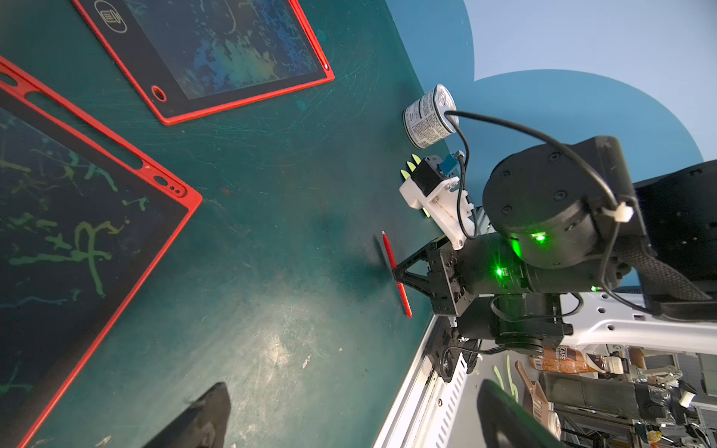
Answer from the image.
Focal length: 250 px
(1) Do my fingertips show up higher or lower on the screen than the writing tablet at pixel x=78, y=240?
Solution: lower
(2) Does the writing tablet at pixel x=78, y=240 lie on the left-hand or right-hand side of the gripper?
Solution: left
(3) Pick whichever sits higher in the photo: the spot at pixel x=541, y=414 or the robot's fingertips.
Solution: the robot's fingertips
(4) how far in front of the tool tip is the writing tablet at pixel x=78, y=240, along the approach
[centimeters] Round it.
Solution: 7
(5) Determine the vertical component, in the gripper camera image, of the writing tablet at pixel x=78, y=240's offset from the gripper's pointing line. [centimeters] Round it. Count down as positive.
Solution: -2
